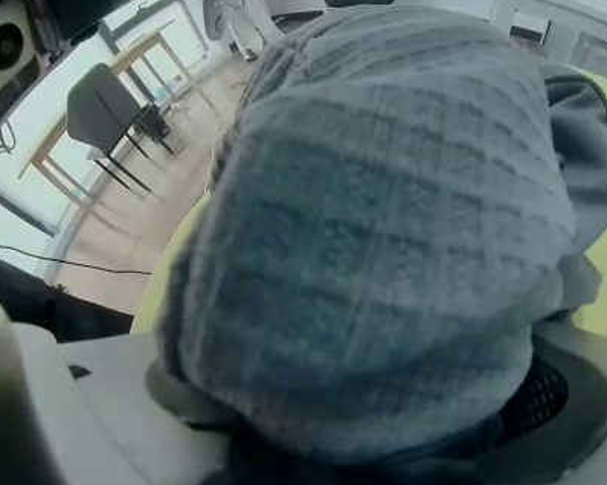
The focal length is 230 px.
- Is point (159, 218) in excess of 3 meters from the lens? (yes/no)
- No.
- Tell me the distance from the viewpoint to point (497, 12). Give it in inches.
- Estimated at 10.3 inches.
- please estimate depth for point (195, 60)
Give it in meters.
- Approximately 2.247 meters.
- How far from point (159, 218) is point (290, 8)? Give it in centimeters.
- approx 293.1 centimeters
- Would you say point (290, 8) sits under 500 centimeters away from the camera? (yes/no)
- Yes.
